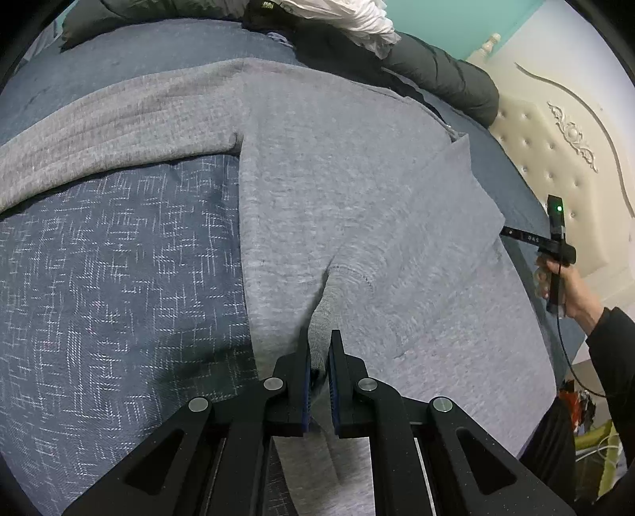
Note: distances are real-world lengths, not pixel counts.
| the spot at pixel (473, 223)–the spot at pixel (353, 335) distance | 28 cm |
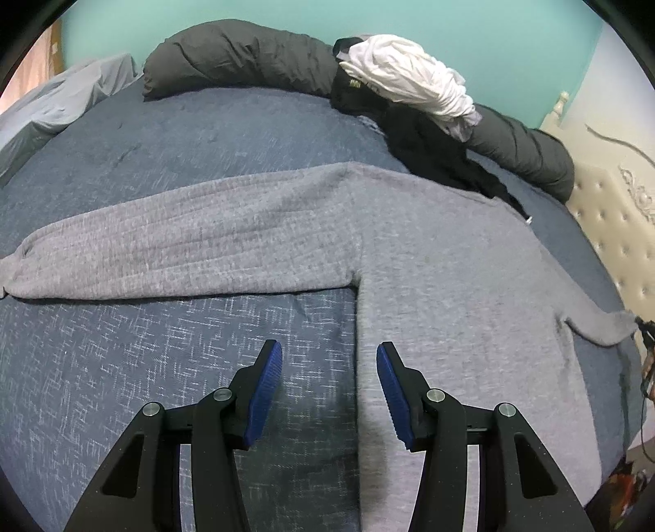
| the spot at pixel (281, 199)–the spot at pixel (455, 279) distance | 23 cm |
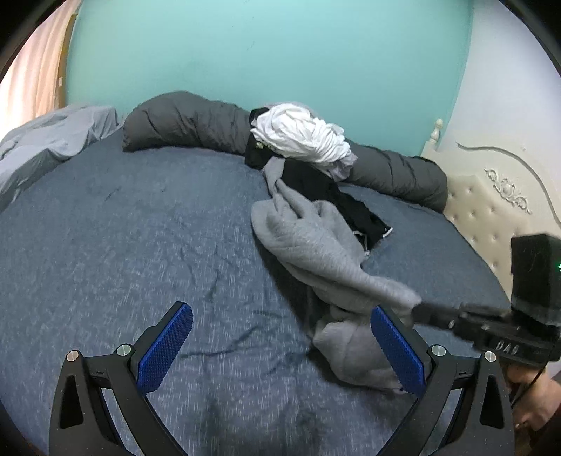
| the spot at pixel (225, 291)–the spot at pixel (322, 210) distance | 32 cm |
